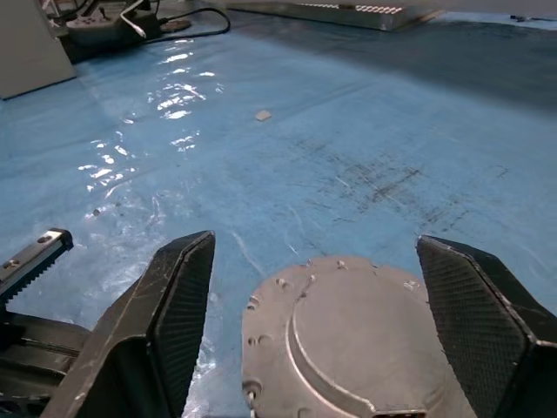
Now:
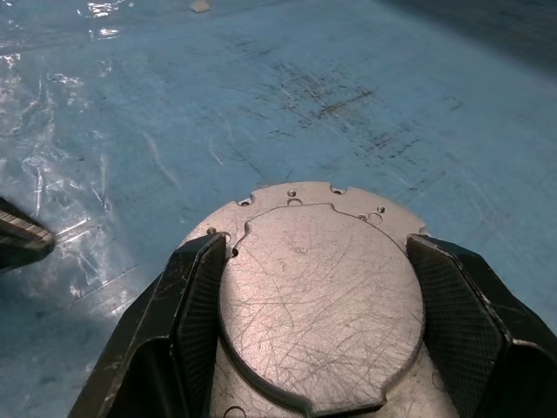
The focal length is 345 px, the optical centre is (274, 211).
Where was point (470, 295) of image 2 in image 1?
on the gripper
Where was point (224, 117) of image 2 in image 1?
[294, 211]
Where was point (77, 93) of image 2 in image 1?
[180, 205]
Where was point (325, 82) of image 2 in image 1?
[376, 167]
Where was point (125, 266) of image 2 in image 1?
[232, 345]
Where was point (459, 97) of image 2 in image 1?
[505, 163]
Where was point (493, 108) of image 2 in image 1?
[541, 169]
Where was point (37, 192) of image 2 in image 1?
hidden
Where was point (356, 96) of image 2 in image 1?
[405, 176]
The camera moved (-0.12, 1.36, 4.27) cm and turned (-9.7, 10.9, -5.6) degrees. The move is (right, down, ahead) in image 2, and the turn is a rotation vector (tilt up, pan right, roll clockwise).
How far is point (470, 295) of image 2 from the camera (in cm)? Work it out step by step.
Match in image 1: it moves with the camera, so can't triangulate
Depth ≈ 7.1 cm
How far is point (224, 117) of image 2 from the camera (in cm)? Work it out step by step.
Match in image 1: (294, 211)
Lens distortion: small
With the camera's turn undone = (294, 211) rotated by (9.7, -10.9, 5.6) degrees = (231, 150)
Parallax in y = 150 - 117 = 33 px
Pixels from centre = 150 - 211 = -61 px
Depth = (focal length × move down - pixels from centre × move ahead) / parallax = (345 × 1.36 - (-61) × 4.27) / 33 = (469.2 - (-260.47)) / 33 = 729.67 / 33 = 22.1 cm
